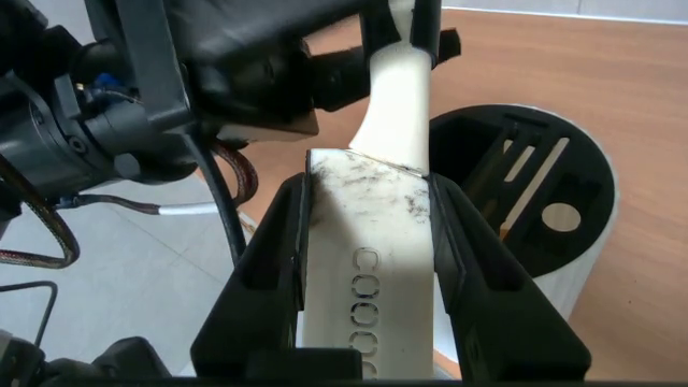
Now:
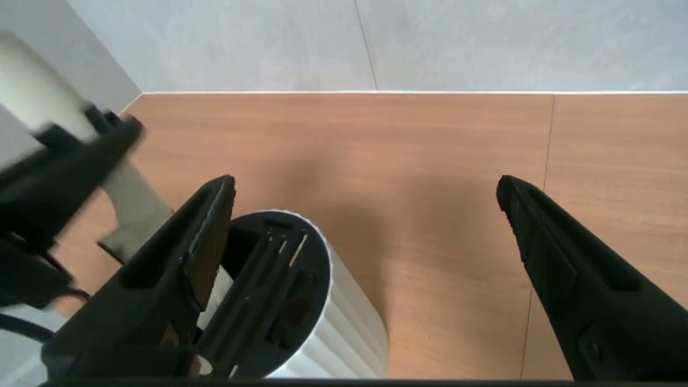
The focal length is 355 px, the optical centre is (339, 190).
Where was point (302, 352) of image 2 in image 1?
[579, 260]
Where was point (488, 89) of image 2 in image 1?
out of view
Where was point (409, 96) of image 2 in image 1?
[620, 24]
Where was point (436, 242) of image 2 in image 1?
[646, 199]
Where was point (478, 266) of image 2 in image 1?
out of view
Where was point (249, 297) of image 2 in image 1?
[496, 191]
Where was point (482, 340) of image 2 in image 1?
out of view
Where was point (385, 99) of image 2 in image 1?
[584, 26]
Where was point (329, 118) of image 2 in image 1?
[506, 41]
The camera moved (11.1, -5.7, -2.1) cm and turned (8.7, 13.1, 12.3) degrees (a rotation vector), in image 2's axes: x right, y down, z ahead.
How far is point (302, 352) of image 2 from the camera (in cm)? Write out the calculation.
In image 1: (579, 260)
Lens distortion: small
Without the rotation = (579, 260) rotated by (-8.7, -13.1, -12.3) degrees = (494, 265)
Parallax in x = 494 - 302 = 192 px
Pixels from centre = 494 - 339 = 155 px
Depth = (focal length * move right - pixels from centre * move ahead) / parallax = (355 * 11.1 - 155 * (-2.1)) / 192 = (3940.5 - (-325.5)) / 192 = 4266 / 192 = 22.2 cm
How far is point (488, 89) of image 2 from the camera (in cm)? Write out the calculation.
In image 1: out of view, so can't triangulate
Depth ≈ 62.5 cm
